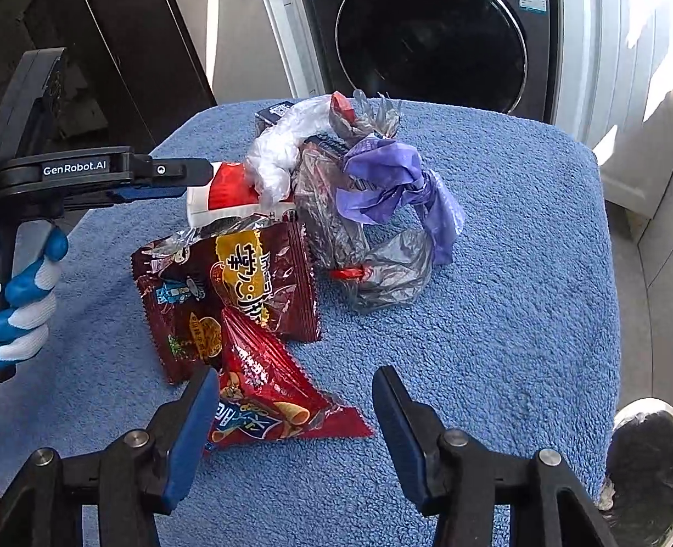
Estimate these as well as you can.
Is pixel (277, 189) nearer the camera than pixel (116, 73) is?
Yes.

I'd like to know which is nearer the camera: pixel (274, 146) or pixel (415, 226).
Pixel (274, 146).

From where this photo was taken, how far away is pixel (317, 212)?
19.2 cm.

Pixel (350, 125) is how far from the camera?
20.6 cm.

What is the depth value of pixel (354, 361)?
19.2 cm.

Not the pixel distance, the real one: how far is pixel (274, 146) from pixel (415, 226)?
11.8 cm.

